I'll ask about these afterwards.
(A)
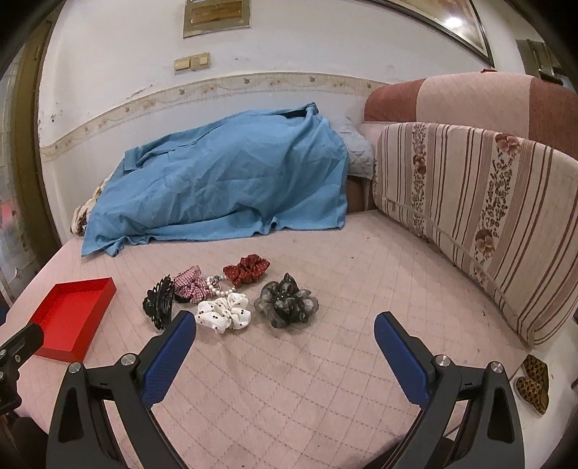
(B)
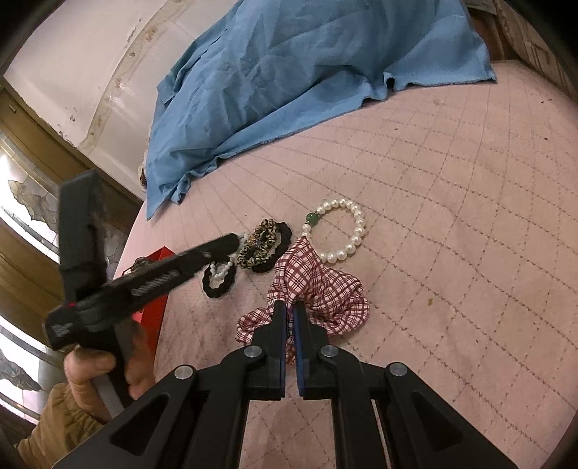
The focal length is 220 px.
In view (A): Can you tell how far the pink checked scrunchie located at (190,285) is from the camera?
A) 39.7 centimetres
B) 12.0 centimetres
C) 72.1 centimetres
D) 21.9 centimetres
A) 39.7 centimetres
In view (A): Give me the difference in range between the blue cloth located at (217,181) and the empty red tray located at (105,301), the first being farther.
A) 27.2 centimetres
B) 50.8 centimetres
A) 27.2 centimetres
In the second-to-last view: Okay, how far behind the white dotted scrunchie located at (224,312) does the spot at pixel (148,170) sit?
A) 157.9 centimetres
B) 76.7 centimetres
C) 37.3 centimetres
C) 37.3 centimetres
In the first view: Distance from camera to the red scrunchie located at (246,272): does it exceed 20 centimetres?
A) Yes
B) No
A) Yes
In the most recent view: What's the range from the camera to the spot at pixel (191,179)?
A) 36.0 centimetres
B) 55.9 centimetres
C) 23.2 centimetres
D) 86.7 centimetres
B) 55.9 centimetres
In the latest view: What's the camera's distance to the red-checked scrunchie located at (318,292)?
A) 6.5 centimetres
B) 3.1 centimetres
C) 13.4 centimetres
C) 13.4 centimetres
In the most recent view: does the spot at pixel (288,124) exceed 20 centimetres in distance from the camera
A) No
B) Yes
B) Yes
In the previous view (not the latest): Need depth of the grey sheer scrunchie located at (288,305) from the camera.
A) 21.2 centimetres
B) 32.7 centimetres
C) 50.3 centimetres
B) 32.7 centimetres
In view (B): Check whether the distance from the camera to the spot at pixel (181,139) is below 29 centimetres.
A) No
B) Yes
A) No
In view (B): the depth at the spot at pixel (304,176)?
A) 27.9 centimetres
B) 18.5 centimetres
A) 27.9 centimetres
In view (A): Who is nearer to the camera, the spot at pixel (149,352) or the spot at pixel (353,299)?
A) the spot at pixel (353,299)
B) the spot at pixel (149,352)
B) the spot at pixel (149,352)
